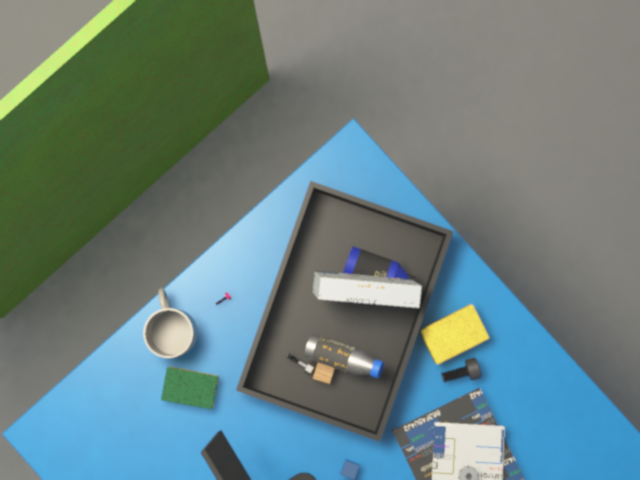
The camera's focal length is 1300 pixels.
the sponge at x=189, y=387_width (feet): 0.2
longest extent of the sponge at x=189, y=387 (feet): 0.3
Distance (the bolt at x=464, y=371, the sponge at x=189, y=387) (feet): 1.6
